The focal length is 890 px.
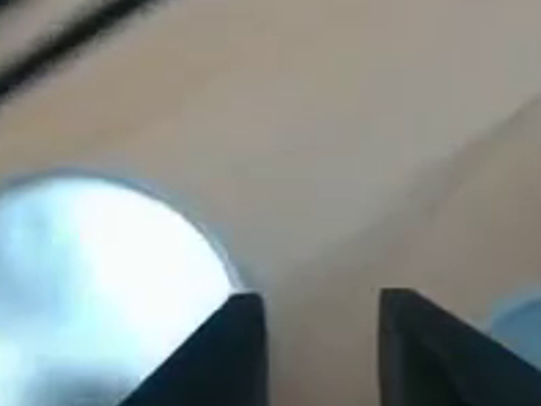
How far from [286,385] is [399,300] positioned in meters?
0.147

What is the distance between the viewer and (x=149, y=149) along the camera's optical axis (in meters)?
0.260

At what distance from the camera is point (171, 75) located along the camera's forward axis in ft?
0.864

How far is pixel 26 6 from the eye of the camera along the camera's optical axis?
312 millimetres

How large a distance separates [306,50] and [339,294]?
7.2cm

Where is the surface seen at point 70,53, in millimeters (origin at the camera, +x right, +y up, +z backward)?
(-67, 50, -295)

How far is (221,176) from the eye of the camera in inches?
10.16

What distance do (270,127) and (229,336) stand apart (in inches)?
6.79

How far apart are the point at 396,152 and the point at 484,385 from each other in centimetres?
18.1

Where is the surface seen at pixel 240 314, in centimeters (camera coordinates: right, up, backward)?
(-0.3, -1.2, -9.9)

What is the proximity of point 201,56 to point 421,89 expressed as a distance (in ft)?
0.214

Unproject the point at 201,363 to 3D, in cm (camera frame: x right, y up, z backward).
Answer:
(-0.7, -1.5, -8.3)

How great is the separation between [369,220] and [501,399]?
178 millimetres

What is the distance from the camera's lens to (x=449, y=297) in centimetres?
25.0

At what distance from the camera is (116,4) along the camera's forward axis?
0.984ft

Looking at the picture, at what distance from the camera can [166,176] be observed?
0.848ft

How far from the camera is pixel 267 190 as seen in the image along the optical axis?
257mm

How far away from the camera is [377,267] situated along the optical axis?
0.252 metres
